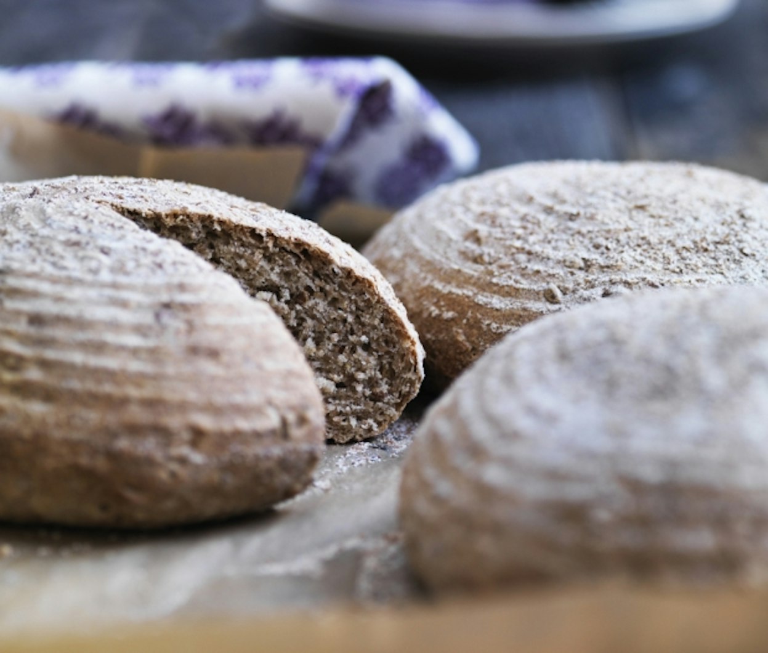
Question: Tell me how far into the scene the cut bread loaf at (x=291, y=285) sits, measured from the camera.
Options: 0.98 meters | 0.49 meters | 0.25 meters
Answer: 0.49 meters

